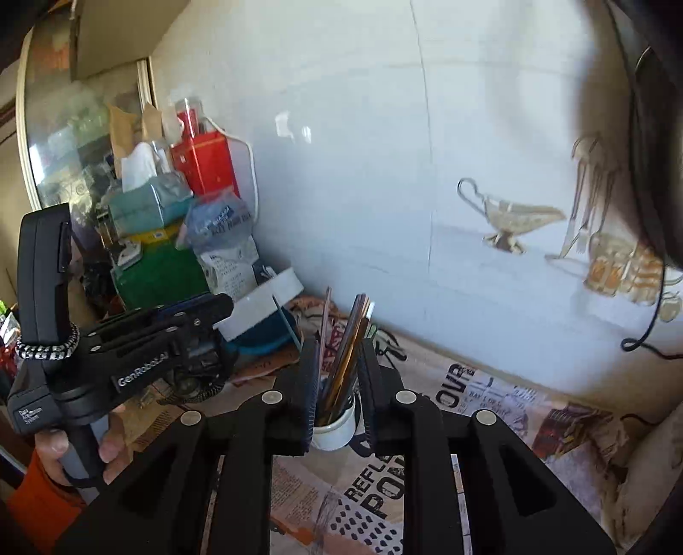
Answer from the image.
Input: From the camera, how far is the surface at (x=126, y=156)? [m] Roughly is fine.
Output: ~0.39 meters
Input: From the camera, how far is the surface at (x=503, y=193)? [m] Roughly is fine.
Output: ~0.24 meters
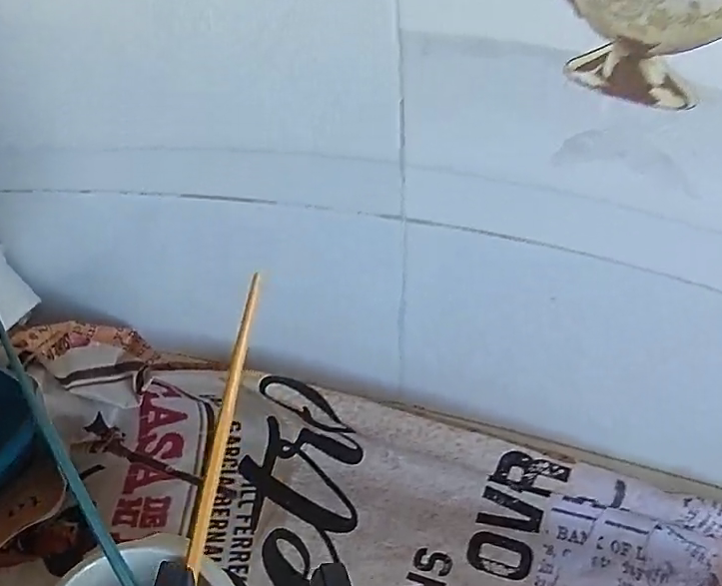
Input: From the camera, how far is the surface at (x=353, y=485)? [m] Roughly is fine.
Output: ~0.38 meters
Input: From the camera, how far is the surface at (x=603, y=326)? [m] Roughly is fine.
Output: ~0.30 meters
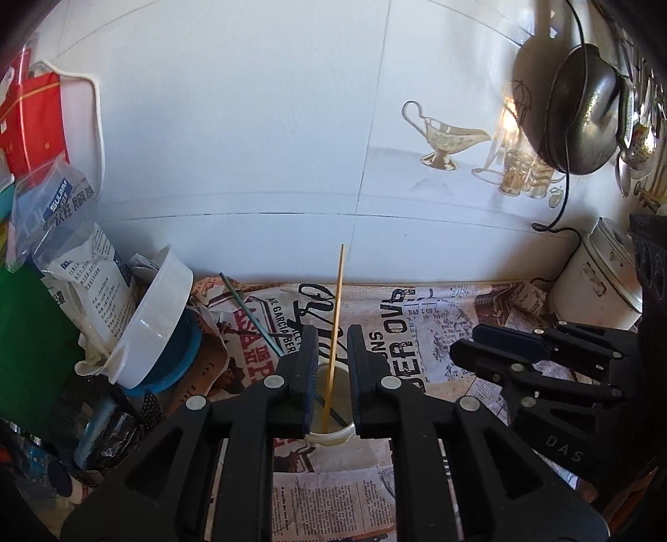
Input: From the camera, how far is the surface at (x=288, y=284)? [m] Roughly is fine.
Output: ~0.37 meters
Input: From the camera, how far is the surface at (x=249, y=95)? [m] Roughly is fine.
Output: ~0.21 meters
